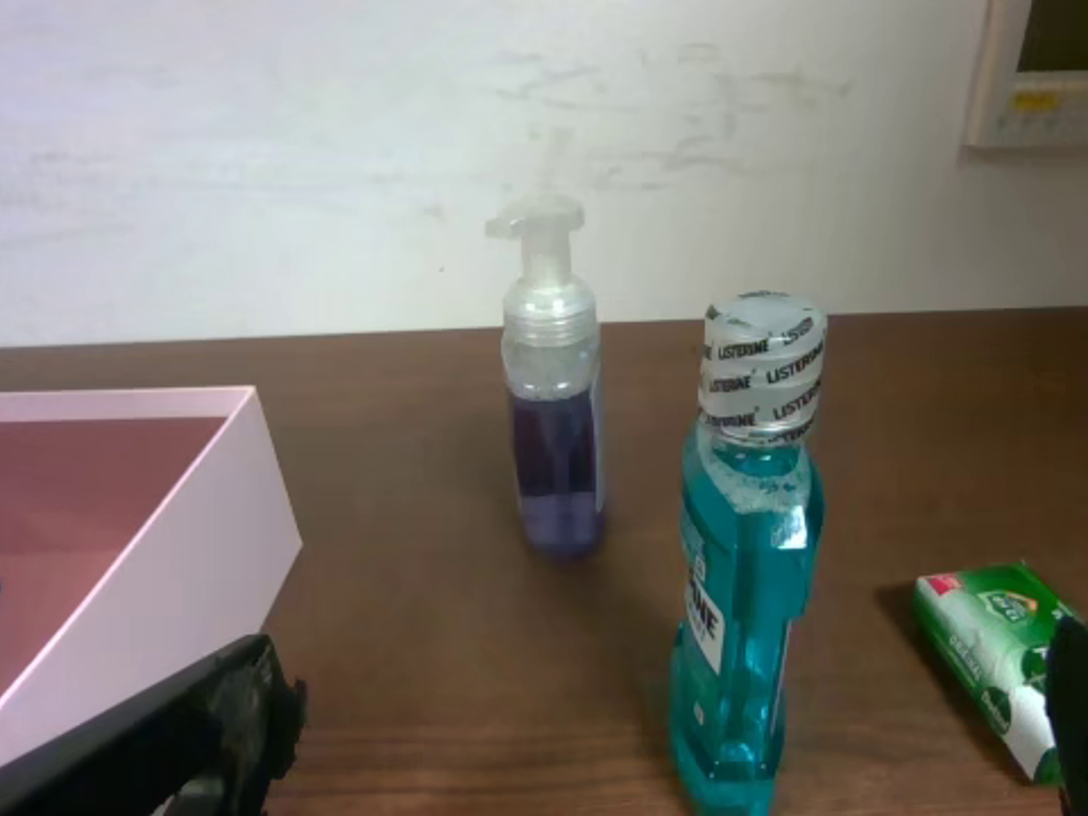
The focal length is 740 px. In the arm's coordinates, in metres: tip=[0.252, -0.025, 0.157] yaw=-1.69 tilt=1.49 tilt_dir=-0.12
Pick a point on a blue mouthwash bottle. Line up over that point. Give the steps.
Blue mouthwash bottle: pixel (749, 474)
Spot straight below the gripper: below the image
Error right in the image ≈ 0.028 m
Error up in the image ≈ 0.091 m
Image right, in the arm's axes = (cos(yaw), sin(yaw)) = (cos(-1.69), sin(-1.69)) = (-0.119, -0.993)
Image up, in the arm's axes = (-sin(yaw), cos(yaw)) = (0.993, -0.119)
Move = error right × image right + error up × image up = 0.028 × (-0.119, -0.993) + 0.091 × (0.993, -0.119) = (0.087, -0.039) m
Goal = tip + move = (0.252, -0.025) + (0.087, -0.039) = (0.339, -0.064) m
Length of the move = √(0.087² + (-0.039)²) = 0.095 m
Already lined up (within 0.02 m)? 0.095 ≥ 0.02, so no
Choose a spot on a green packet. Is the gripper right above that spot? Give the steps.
Green packet: pixel (991, 610)
Spot straight below the gripper: below the image
Error right in the image ≈ 0.141 m
Error up in the image ≈ 0.151 m
Image right, in the arm's axes = (cos(yaw), sin(yaw)) = (cos(-1.69), sin(-1.69)) = (-0.119, -0.993)
Image up, in the arm's axes = (-sin(yaw), cos(yaw)) = (0.993, -0.119)
Move = error right × image right + error up × image up = 0.141 × (-0.119, -0.993) + 0.151 × (0.993, -0.119) = (0.133, -0.158) m
Goal = tip + move = (0.252, -0.025) + (0.133, -0.158) = (0.385, -0.183) m
Length of the move = √(0.133² + (-0.158)²) = 0.207 m
Lined up (within 0.02 m)? 0.207 ≥ 0.02, so no
